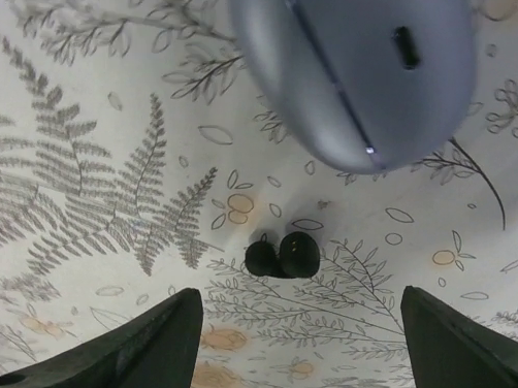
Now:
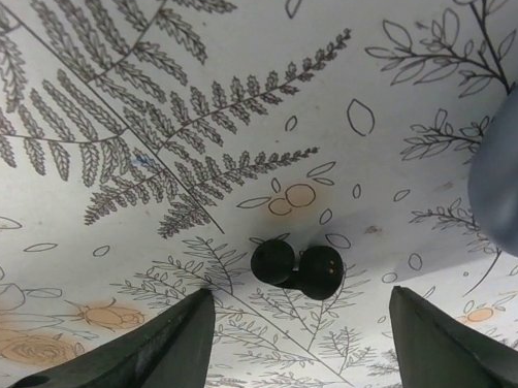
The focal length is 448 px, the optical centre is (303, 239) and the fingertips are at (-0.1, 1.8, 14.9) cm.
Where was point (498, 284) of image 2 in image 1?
out of view
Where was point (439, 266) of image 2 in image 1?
[430, 210]
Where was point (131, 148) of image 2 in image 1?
[126, 219]
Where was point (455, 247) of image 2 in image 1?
[420, 186]
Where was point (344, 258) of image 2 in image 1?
[324, 237]
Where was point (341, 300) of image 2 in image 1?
[375, 275]
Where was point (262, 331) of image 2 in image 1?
[341, 324]
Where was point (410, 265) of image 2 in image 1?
[398, 220]
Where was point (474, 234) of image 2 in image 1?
[423, 167]
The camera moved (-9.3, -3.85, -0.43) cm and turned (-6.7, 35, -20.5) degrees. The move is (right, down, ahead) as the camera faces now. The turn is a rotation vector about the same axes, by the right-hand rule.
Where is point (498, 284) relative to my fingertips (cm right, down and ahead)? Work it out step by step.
Match in image 1: out of view, so can't triangulate
Depth ≈ 17.1 cm
Right of the camera = (x - centre x) × depth / focal length = (498 - 303) × 17.1 / 448 = 7.4 cm
Down from the camera = (y - centre y) × depth / focal length = (284 - 239) × 17.1 / 448 = 1.7 cm
From the fingertips = (right, down, depth) - fingertips = (7.4, 1.7, 17.1) - (-0.1, 1.8, 14.9) = (7.5, -0.1, 2.2) cm
Is that point where the fingertips would close? no
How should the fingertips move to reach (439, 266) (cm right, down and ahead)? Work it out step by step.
Match in image 1: (430, 210)
Lens distortion: small
Without the rotation = (430, 210) rotated by (6.7, -35, 20.5) degrees = (165, 153)
Disparity in x = 165 - 439 = -274 px
Pixels from centre = 165 - 303 = -138 px
Depth = (focal length × move right - pixels from centre × move ahead) / disparity = (448 × (-9.3) - (-138) × (-0.43)) / (-274) = (-4166.4 - 59.34) / (-274) = -4225.74 / (-274) = 15.4 cm
Right of the camera = (x - centre x) × depth / focal length = (439 - 303) × 15.4 / 448 = 4.7 cm
Down from the camera = (y - centre y) × depth / focal length = (266 - 239) × 15.4 / 448 = 0.9 cm
From the fingertips = (right, down, depth) - fingertips = (4.7, 0.9, 15.4) - (-0.1, 1.8, 14.9) = (4.8, -0.9, 0.5) cm
Is that point where the fingertips would close? maybe
